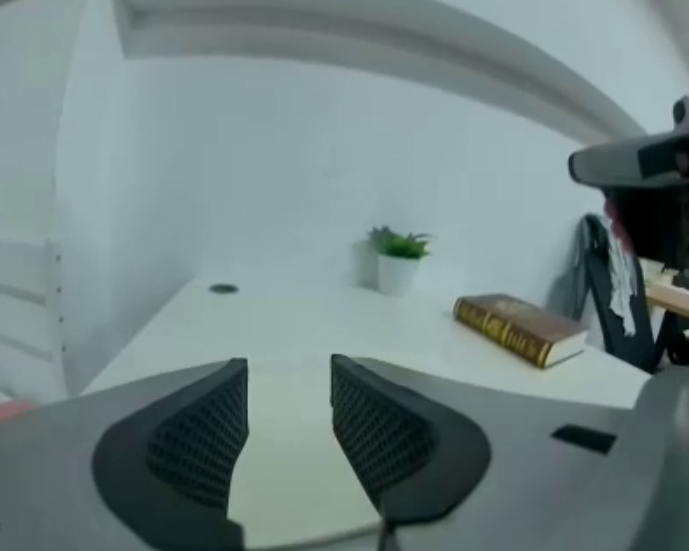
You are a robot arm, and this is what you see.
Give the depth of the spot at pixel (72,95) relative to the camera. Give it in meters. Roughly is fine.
0.26
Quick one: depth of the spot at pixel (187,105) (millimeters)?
481
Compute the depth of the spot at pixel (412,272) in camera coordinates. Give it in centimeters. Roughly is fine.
66
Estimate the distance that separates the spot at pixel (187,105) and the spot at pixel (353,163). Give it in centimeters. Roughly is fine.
45
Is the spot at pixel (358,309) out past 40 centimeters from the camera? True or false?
true
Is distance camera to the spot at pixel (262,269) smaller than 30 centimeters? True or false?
false
